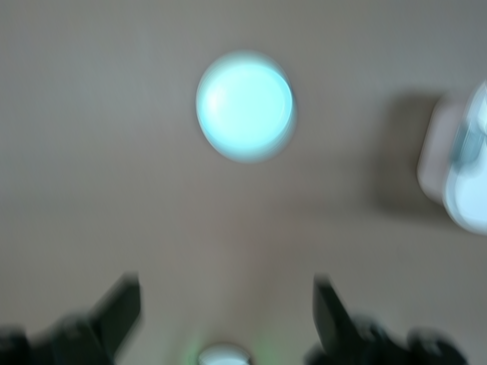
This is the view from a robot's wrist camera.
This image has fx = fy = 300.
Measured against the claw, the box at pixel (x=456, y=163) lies right.
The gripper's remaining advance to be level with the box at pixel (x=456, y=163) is 11 inches.
